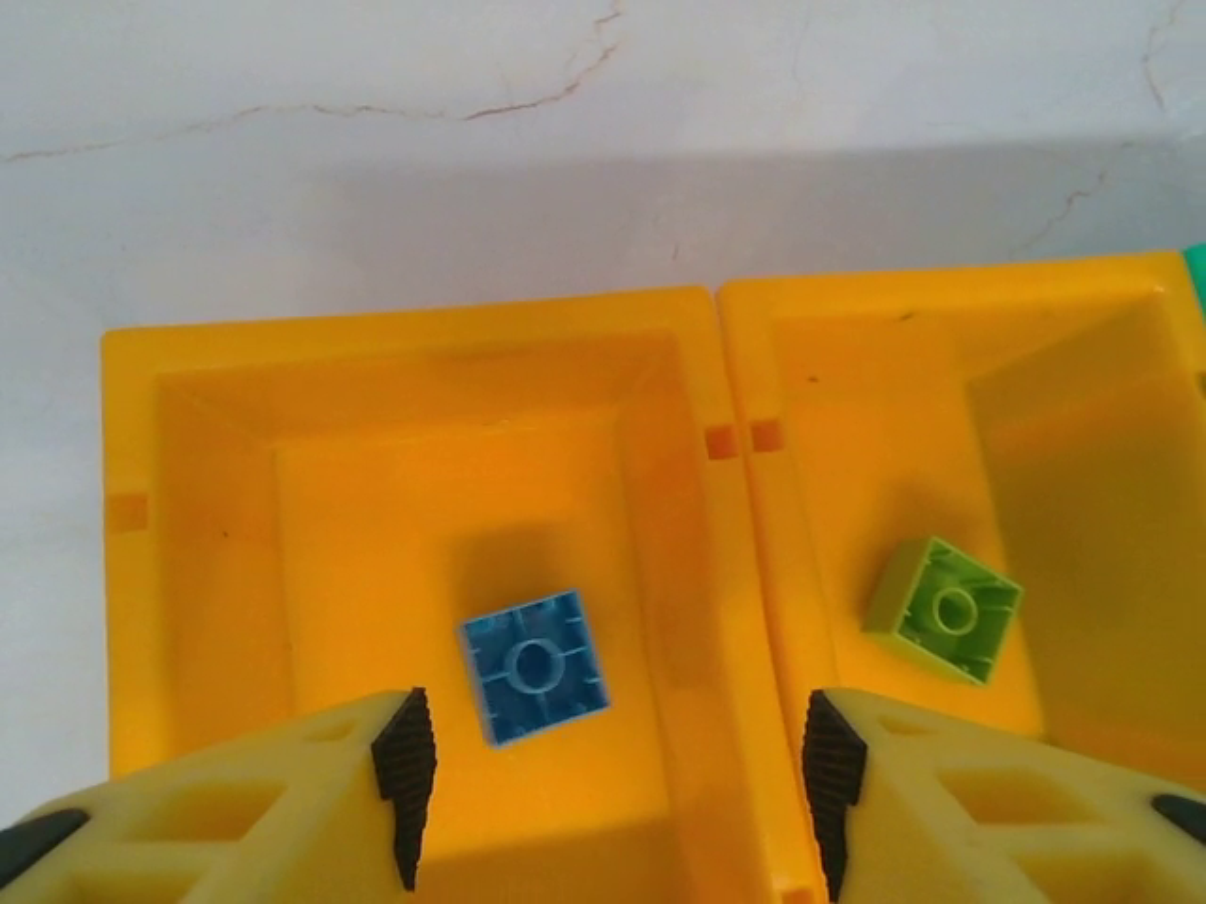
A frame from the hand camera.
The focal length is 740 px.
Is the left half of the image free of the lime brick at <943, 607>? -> yes
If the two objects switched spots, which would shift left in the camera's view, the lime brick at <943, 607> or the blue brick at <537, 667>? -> the lime brick
